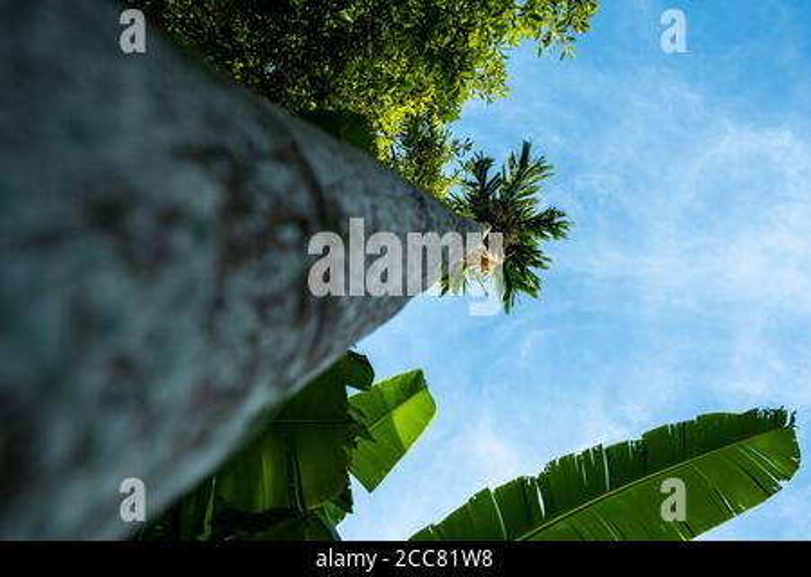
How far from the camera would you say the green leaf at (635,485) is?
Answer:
266.6 centimeters.
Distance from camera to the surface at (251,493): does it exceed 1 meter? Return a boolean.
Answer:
True
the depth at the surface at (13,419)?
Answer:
85.6 centimeters.
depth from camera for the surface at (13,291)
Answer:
86.0 centimeters.
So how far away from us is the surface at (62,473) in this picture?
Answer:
88.7 centimeters.
